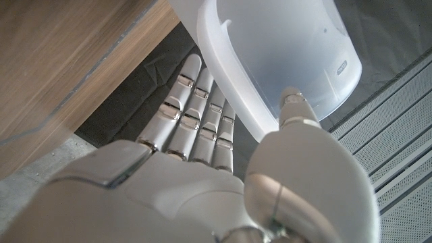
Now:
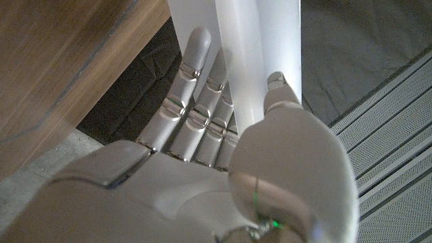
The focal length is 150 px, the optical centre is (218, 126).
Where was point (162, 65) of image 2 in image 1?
[163, 74]
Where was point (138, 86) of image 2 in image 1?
[139, 93]
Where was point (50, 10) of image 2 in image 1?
[71, 16]
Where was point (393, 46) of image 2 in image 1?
[381, 62]
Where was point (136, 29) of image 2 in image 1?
[142, 38]
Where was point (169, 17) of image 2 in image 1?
[173, 29]
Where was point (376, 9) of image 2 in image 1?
[363, 28]
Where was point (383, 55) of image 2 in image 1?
[372, 69]
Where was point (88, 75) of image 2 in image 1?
[93, 79]
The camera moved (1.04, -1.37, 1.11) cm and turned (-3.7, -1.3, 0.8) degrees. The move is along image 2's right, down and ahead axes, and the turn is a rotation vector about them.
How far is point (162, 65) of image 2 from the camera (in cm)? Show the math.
Match in image 1: (163, 74)
Lens distortion: small, but non-square pixels can throw off triangulation
Depth ≈ 57.0 cm
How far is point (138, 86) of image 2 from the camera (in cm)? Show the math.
Match in image 1: (139, 93)
Lens distortion: small
Corrected for the turn = (139, 93) rotated by (3.7, 1.3, -0.8) degrees = (142, 84)
Shift in x = 142 − 138 = 4 px, too small to triangulate
Depth ≈ 58.7 cm
